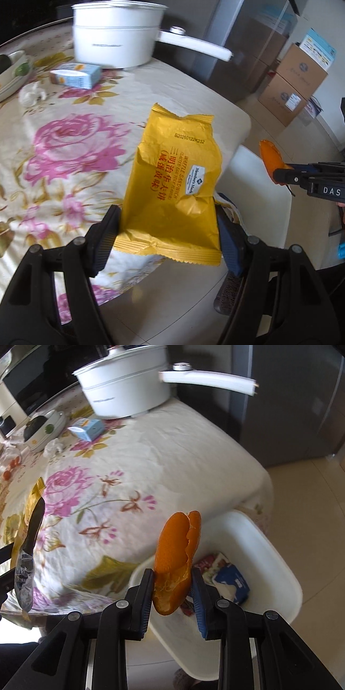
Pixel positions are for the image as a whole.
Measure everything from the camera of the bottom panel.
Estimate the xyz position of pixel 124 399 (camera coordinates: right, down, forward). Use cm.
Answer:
(-10.3, -26.4, 28.1)

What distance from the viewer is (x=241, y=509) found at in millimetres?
238

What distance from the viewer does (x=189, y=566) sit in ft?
0.37

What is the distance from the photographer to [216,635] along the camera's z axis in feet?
0.20

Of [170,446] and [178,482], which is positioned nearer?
[178,482]

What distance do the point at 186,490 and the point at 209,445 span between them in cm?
10.5

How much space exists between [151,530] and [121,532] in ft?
0.13

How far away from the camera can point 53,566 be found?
0.20 meters

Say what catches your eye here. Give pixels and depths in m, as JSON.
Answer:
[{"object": "orange peel", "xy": [175, 557], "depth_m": 0.115}, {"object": "white bin", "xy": [272, 557], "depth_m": 0.215}]

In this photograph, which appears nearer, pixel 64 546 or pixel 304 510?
pixel 64 546

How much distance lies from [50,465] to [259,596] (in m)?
0.62

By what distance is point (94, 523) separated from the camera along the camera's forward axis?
0.22 meters

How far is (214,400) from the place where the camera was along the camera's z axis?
0.41m

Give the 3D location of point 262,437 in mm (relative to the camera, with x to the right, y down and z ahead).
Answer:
(262, -244, 389)

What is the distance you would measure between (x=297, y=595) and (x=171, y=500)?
0.24 meters

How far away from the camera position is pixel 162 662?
357 mm

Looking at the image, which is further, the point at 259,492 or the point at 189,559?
the point at 259,492

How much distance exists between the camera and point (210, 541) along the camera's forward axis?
328 millimetres
